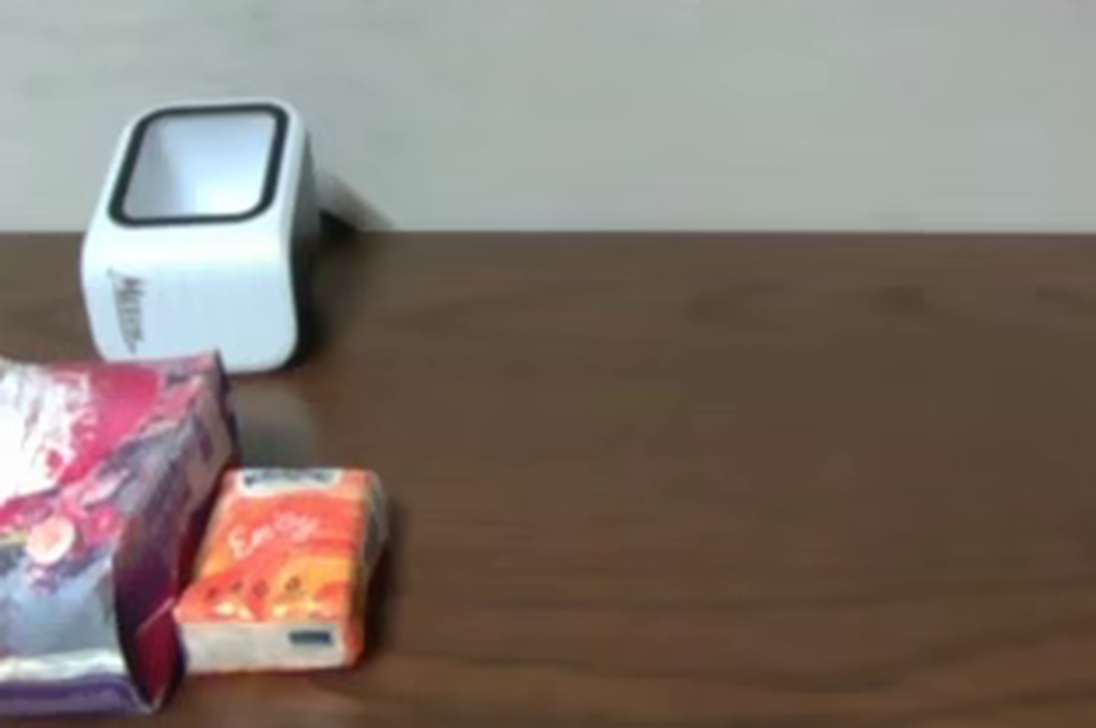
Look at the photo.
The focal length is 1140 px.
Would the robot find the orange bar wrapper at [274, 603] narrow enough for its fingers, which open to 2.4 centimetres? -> No.
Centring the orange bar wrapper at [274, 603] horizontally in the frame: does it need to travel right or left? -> right
